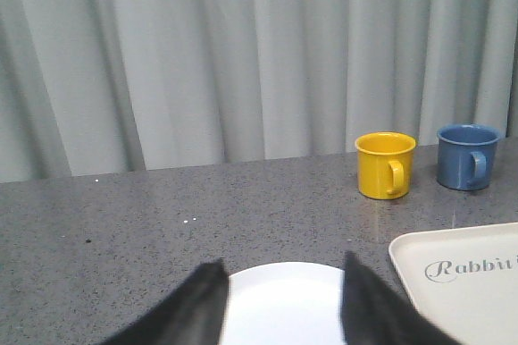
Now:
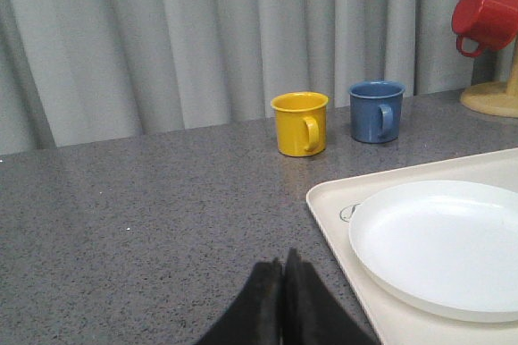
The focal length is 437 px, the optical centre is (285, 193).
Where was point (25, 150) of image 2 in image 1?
[119, 172]
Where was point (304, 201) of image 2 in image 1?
[387, 251]
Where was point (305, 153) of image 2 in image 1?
[388, 196]
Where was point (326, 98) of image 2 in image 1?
[413, 141]
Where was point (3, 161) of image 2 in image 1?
[98, 180]
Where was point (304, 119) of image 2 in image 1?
[390, 162]
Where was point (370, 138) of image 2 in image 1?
[458, 185]
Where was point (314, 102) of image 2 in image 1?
[401, 145]
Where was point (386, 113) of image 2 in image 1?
[478, 161]
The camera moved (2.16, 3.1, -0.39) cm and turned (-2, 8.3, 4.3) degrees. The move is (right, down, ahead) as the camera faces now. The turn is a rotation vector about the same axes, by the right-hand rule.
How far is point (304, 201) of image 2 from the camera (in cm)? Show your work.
In image 1: (387, 251)
Lens distortion: small
With the camera's turn undone = (387, 251) rotated by (2, -8.3, -4.3) degrees = (325, 229)
Shift in y = 229 - 201 = 28 px
Pixels from centre = 229 - 193 = 36 px
Depth = (focal length * move down - pixels from centre * move ahead) / shift = (437 * 3.1 - 36 * (-0.39)) / 28 = (1354.7 - (-14.04)) / 28 = 1368.74 / 28 = 48.9 cm
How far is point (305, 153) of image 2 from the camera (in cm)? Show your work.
In image 1: (388, 196)
Lens distortion: small
With the camera's turn undone = (388, 196) rotated by (2, -8.3, -4.3) degrees = (322, 176)
Shift in y = 176 - 153 = 23 px
Pixels from centre = 176 - 193 = -17 px
Depth = (focal length * move down - pixels from centre * move ahead) / shift = (437 * 3.1 - (-17) * (-0.39)) / 23 = (1354.7 - 6.63) / 23 = 1348.07 / 23 = 58.6 cm
